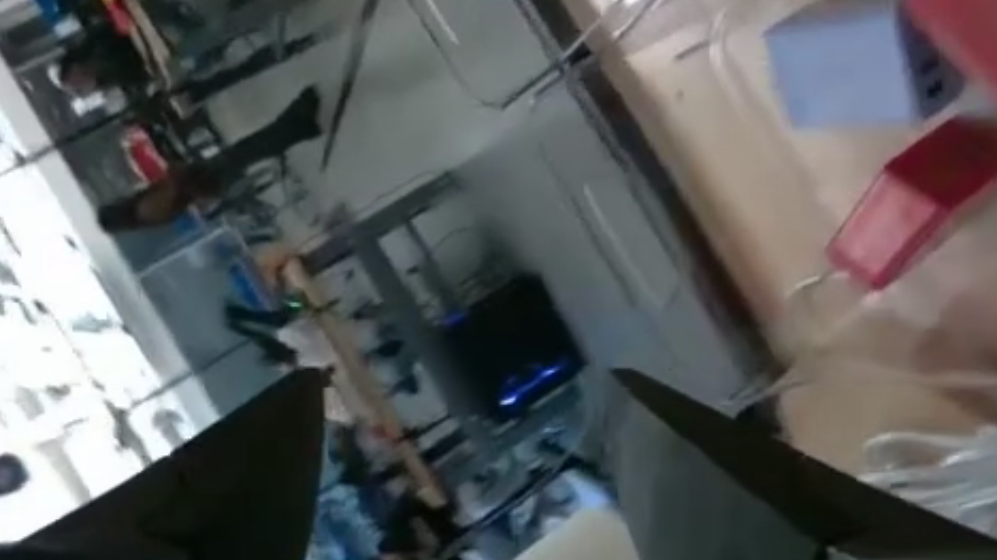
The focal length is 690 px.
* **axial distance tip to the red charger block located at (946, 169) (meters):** 0.154
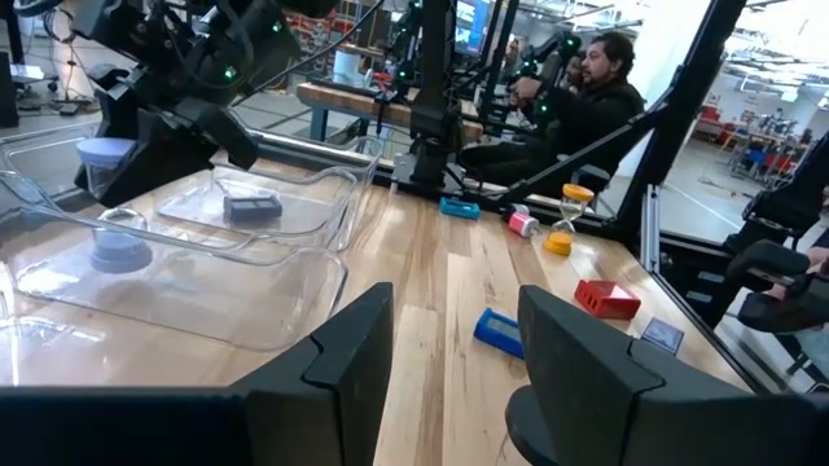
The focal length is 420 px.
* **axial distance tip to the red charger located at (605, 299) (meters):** 0.310
